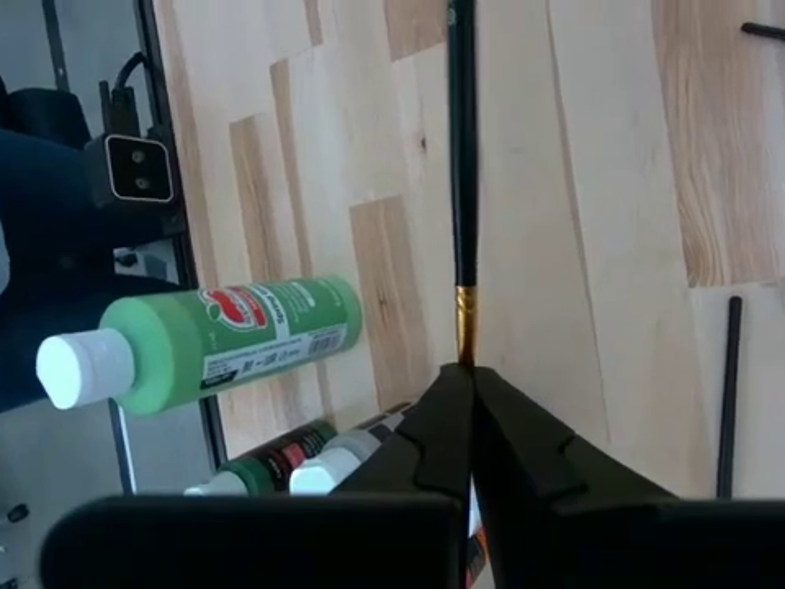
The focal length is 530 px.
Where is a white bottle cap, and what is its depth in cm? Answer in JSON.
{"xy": [84, 360], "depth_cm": 18.9}
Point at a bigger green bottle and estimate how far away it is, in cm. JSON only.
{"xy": [182, 344], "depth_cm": 21.3}
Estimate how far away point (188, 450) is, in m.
1.696
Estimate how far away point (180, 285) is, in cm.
39.9
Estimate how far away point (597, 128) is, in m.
0.253
